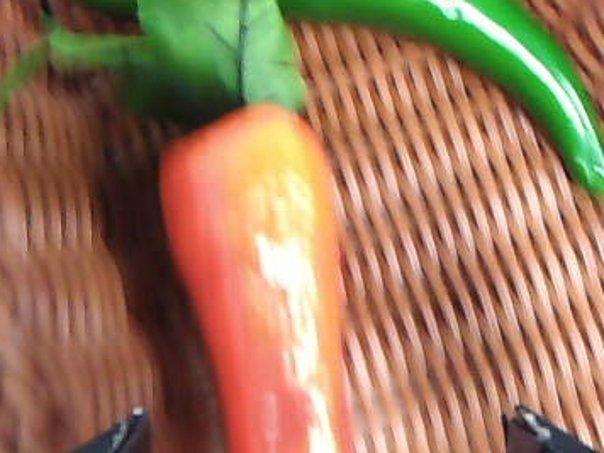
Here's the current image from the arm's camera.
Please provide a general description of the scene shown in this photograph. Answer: A tapered, orange-red item resembling a carrot or pepper, with green leafy material at its top, lies on a brown woven surface. A glossy, curved green item resembling a chili pepper is visible along the upper right. Dark tips, probably belonging to a gripper, appear at the bottom edge.
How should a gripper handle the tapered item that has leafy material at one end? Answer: It should grasp the body gently from both sides and avoid pulling on the leafy material.
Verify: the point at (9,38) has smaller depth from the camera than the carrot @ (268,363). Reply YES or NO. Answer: NO
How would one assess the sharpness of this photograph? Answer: The photograph is noticeably blurred in places, particularly on the left side.
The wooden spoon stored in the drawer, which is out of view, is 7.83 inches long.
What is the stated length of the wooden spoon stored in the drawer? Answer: The stated length of the wooden spoon is 7.83 inches.
